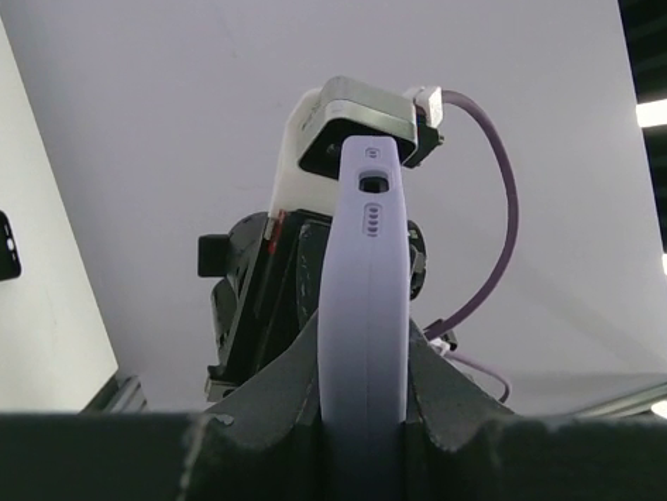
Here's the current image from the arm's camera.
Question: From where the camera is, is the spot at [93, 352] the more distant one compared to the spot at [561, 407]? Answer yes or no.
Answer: No.

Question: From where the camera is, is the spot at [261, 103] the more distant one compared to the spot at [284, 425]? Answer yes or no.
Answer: Yes.

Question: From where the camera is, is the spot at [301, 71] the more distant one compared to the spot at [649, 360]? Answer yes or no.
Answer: No.

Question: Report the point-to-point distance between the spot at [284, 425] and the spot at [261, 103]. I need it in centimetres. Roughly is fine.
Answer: 80

